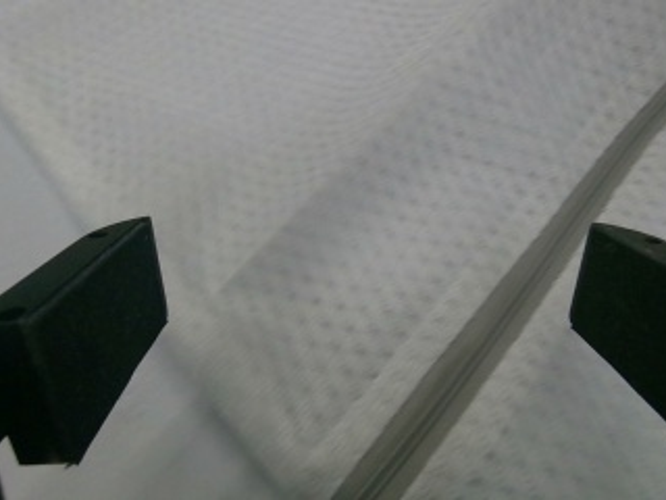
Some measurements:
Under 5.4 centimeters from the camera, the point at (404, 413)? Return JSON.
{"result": false}
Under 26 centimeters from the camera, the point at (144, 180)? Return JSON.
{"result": true}
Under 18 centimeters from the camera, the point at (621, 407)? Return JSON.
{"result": true}
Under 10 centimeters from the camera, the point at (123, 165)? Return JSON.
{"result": false}
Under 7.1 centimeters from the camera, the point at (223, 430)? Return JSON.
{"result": false}
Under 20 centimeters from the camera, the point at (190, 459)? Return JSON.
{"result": true}
